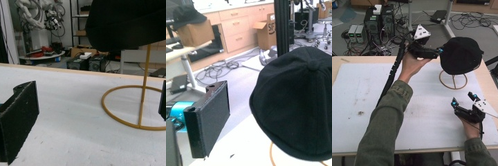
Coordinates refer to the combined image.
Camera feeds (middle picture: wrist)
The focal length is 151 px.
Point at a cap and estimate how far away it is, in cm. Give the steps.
Location: (302, 104)
Edge pixels: (286, 153), (325, 53)
Size in the image = sqrt((325 - 286)**2 + (153 - 53)**2) = 107 px
True size ~ 15.6 cm
Depth = focal length * true size / size in the image = 151 * 15.6 / 107 = 22.0 cm
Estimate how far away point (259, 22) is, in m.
2.823
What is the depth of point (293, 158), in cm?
35.5
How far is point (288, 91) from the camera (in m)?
0.210
